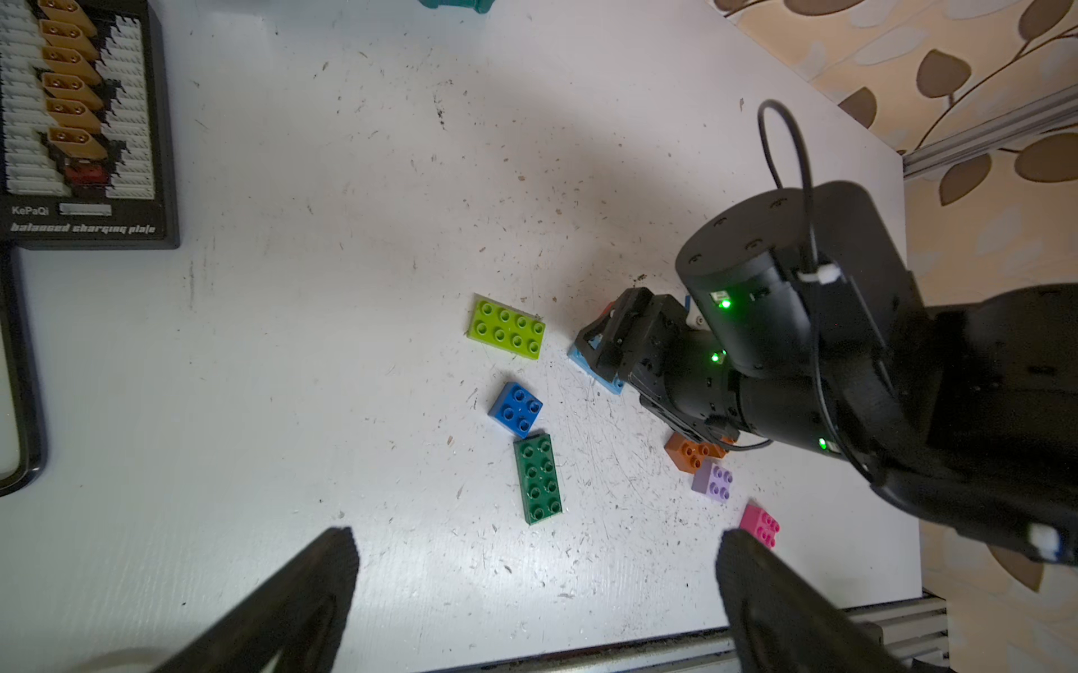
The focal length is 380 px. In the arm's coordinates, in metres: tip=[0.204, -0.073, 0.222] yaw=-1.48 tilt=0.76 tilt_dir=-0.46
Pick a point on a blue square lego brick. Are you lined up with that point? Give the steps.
Blue square lego brick: pixel (514, 410)
Where the gripper would land, going straight down: (411, 452)
Error right in the picture ≈ 0.076 m
Error up in the picture ≈ 0.028 m
Picture right, in the arm's axes = (cos(yaw), sin(yaw)) = (cos(-1.48), sin(-1.48)) = (0.091, -0.996)
Picture up, in the arm's axes = (-sin(yaw), cos(yaw)) = (0.996, 0.091)
Move = error right × picture right + error up × picture up = 0.076 × (0.091, -0.996) + 0.028 × (0.996, 0.091) = (0.035, -0.073) m
New position = tip + move = (0.204, -0.073) + (0.035, -0.073) = (0.239, -0.146) m
Length of the move = √(0.035² + (-0.073)²) = 0.081 m
Lined up (within 0.02 m)? 0.081 ≥ 0.02, so no
